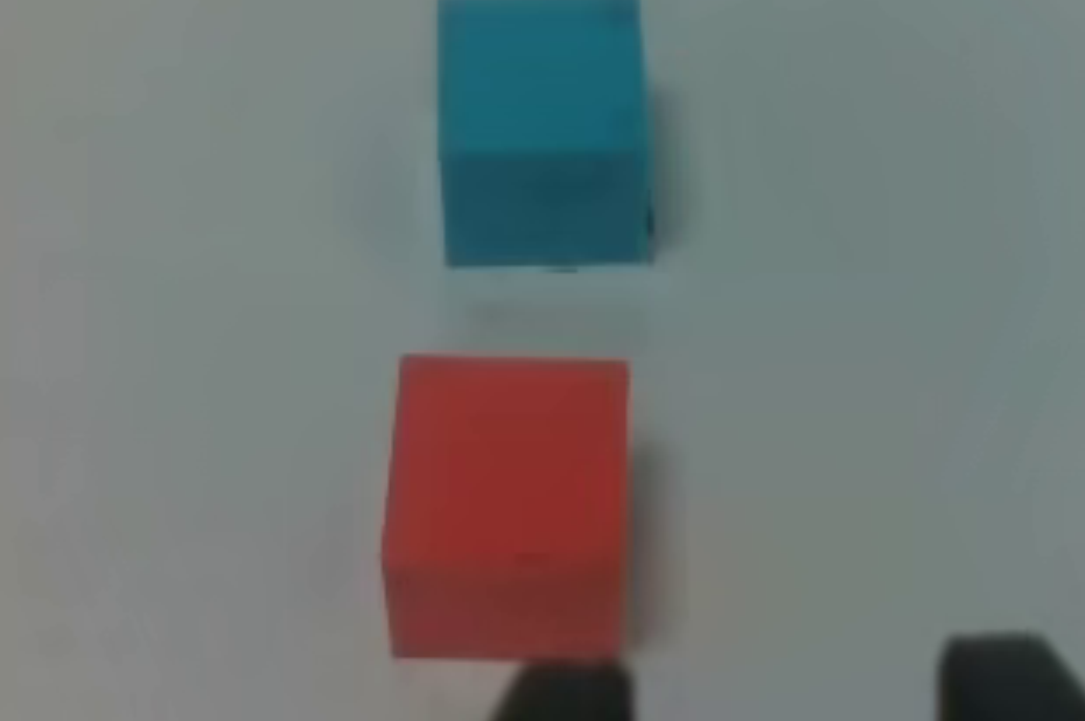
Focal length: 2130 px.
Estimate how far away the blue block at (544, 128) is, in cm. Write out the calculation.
Real size ~ 3.9 cm
Edge pixels: (443, 131), (650, 126)
Size in the image = sqrt((650 - 443)**2 + (131 - 126)**2) = 207 px
Depth = focal length * real size / size in the image = 2130 * 3.9 / 207 = 40.1 cm
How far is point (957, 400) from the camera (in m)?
0.418
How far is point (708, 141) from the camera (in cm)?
45.3
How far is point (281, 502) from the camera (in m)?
0.392
